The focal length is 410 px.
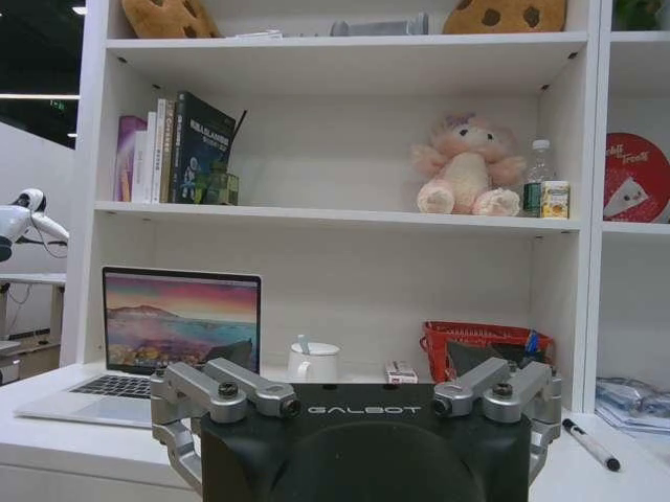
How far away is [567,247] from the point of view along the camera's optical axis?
2.571 ft

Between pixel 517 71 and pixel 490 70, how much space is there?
2.22 inches

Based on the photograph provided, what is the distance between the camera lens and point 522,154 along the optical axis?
38.29 inches

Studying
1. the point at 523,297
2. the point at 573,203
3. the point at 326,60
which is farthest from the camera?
the point at 523,297

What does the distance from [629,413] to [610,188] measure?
0.470 metres

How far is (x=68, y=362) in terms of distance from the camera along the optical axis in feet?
3.663

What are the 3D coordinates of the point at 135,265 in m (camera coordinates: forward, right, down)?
(1.016, -0.483, 0.026)

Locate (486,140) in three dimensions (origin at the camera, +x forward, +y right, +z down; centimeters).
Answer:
(88.4, 33.9, -24.8)

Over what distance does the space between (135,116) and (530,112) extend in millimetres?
925

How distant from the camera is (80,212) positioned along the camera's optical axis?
1.125 metres

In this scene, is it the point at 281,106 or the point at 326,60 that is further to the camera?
the point at 281,106

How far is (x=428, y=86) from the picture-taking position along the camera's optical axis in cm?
95.3

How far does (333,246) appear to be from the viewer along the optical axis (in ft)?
3.369

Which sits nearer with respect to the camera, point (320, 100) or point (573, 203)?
point (573, 203)

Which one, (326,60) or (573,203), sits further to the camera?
(326,60)

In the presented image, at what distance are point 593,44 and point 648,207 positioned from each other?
1.221 feet

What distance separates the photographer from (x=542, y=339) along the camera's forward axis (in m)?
0.800

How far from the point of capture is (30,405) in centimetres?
59.0

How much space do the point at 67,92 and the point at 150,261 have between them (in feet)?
22.515

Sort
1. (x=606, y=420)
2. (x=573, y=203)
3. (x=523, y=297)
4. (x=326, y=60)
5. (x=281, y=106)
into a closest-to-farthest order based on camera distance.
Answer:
(x=606, y=420) < (x=573, y=203) < (x=326, y=60) < (x=523, y=297) < (x=281, y=106)

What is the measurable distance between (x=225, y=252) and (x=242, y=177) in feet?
0.662

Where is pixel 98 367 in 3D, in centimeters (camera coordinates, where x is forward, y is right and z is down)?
(83.8, -47.5, 23.3)

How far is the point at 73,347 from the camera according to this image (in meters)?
1.113
